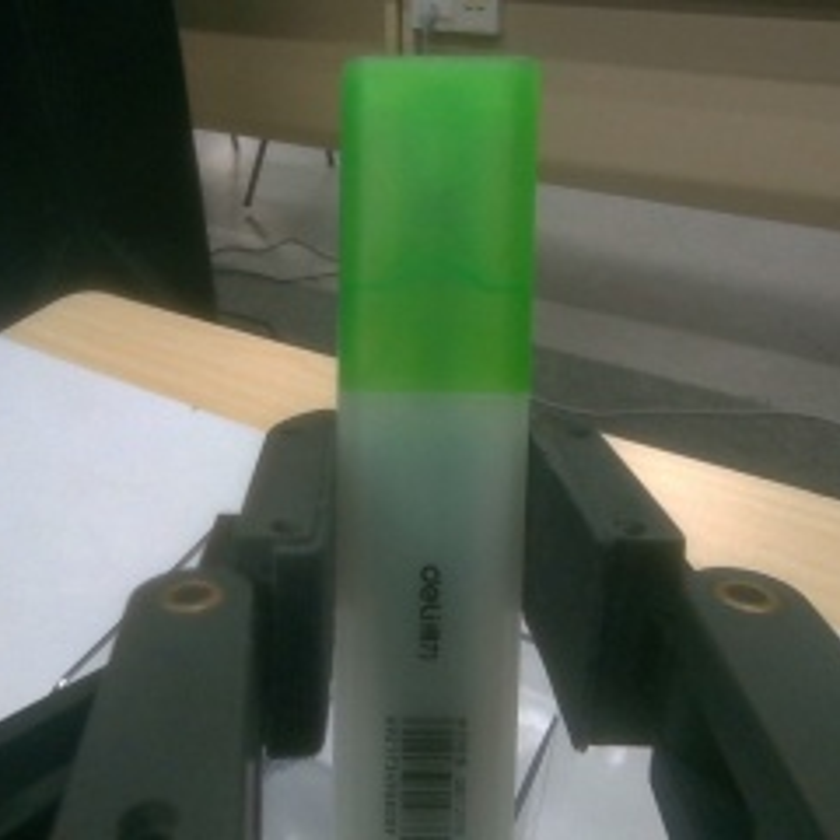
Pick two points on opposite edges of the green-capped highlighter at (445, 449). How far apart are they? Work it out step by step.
Real span ≈ 1.9 cm
Endpoints: (341, 447), (526, 451)
Span in the image = √((526 − 341)² + (451 − 447)²) = 185 px
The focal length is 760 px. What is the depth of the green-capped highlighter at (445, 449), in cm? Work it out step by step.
Distance = focal length × real span / span in the image = 760 × 1.9 / 185 = 7.8 cm
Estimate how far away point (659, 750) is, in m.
0.070
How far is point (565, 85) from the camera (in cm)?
142.0
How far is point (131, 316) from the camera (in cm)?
51.0
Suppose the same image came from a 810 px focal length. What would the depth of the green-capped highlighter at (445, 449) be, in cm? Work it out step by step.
Distance = focal length × real span / span in the image = 810 × 1.9 / 185 = 8.3 cm
